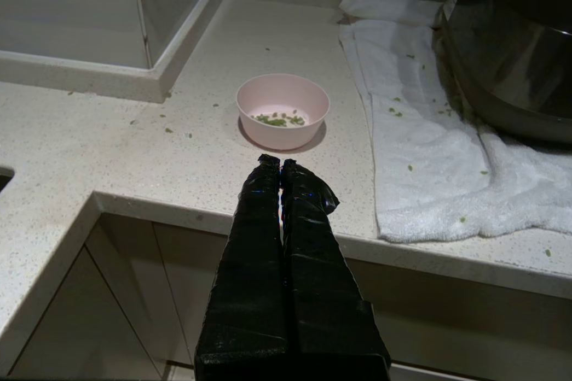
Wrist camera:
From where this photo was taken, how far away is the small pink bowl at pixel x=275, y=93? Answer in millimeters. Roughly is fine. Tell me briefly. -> Depth: 501 mm.
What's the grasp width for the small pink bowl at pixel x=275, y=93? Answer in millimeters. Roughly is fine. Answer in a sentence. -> My estimate is 115 mm.
